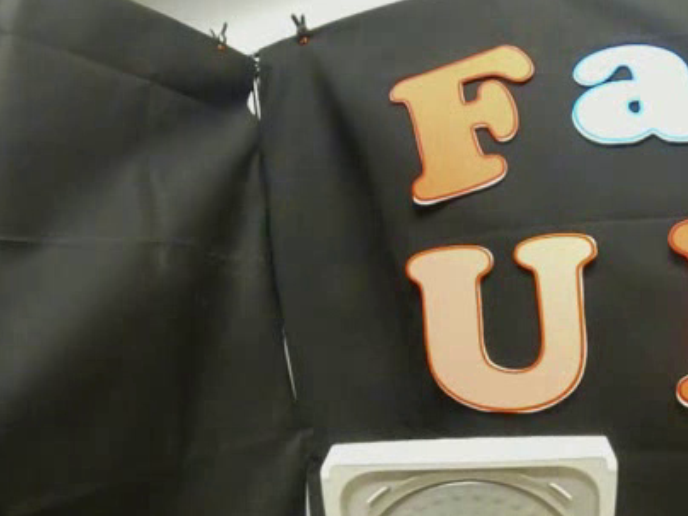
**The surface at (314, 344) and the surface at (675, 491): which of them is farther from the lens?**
the surface at (314, 344)

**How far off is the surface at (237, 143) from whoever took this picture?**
115.8 cm

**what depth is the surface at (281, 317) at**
111.0 cm

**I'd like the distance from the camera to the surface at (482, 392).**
86.0 cm

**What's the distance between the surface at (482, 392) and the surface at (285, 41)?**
103.4 cm

